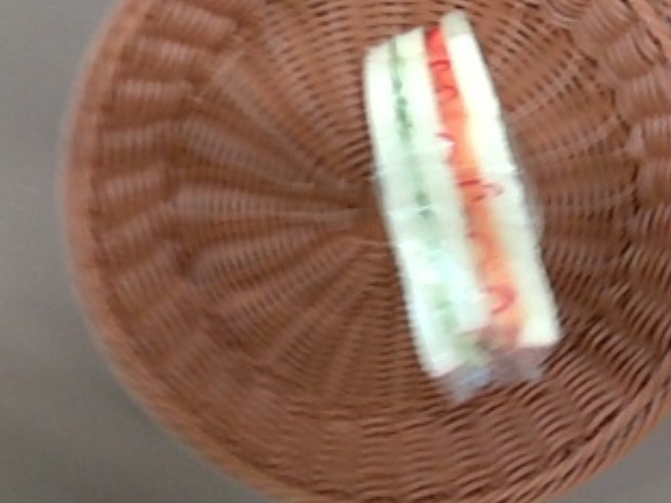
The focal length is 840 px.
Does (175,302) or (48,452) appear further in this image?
(48,452)

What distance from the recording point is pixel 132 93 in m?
0.373

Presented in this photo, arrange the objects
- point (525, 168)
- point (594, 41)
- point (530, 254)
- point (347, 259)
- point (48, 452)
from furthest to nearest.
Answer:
point (48, 452), point (347, 259), point (525, 168), point (594, 41), point (530, 254)

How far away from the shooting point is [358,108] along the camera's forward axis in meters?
0.380

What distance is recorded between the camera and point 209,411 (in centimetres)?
41.1

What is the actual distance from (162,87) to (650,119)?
0.709 feet

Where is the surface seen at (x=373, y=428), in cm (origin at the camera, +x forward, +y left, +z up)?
(42.3, -1.9, -9.0)

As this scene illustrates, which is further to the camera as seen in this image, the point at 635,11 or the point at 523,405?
the point at 523,405

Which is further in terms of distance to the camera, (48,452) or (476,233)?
(48,452)

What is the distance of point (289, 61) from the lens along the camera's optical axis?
38.5 cm

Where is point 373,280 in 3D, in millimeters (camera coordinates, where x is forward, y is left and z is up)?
(407, -19, -14)

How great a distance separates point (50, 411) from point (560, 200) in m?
0.302

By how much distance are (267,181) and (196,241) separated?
5.0cm

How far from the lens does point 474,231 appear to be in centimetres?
30.2

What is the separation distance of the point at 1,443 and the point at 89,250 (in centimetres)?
17.2

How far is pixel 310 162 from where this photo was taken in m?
0.394

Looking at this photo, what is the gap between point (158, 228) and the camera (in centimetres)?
41.0

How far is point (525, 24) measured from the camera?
1.199 feet

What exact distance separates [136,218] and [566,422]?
22.5 cm

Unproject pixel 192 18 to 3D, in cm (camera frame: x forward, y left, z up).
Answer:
(36.4, 6.2, 10.1)

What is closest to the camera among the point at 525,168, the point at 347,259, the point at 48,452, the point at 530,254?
the point at 530,254

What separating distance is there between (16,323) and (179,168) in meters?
0.137

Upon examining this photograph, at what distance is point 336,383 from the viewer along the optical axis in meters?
0.426
